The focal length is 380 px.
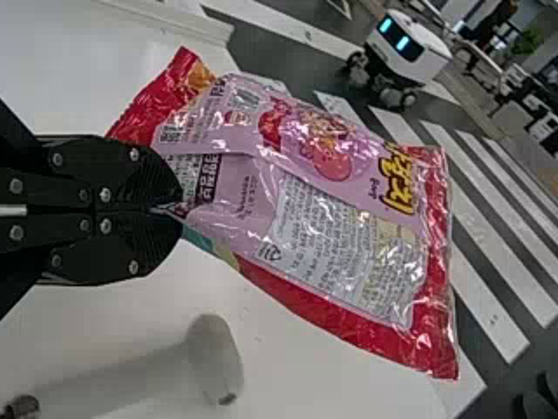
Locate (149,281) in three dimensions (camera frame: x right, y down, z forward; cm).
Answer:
(-12.3, 6.9, 36.8)

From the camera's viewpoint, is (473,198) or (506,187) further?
(506,187)

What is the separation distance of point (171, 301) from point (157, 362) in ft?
0.196

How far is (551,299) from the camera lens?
2.823 metres

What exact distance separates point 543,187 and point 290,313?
6.219 metres

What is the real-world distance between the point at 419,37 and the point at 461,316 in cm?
254.1

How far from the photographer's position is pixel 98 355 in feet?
1.006

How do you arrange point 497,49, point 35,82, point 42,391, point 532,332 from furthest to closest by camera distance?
point 497,49 > point 532,332 > point 35,82 > point 42,391

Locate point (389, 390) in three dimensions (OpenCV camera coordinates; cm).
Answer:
(12.9, 21.1, 43.3)

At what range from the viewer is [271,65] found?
2836mm

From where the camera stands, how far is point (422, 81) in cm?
374.0

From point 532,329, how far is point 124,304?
277.3 cm

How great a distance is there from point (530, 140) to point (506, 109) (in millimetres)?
1094

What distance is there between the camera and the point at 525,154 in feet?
19.504

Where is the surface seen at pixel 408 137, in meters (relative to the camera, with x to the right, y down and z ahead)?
(1.216, -0.676, 3.476)

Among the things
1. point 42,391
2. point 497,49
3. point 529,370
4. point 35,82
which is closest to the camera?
point 42,391

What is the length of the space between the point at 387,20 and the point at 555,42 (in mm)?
10833

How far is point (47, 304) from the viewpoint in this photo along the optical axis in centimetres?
31.1

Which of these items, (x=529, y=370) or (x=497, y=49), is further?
(x=497, y=49)

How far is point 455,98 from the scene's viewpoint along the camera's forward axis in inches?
235.40

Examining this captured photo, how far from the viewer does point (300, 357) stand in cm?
40.3

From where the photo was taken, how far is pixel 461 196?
3201mm

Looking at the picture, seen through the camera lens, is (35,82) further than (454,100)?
No
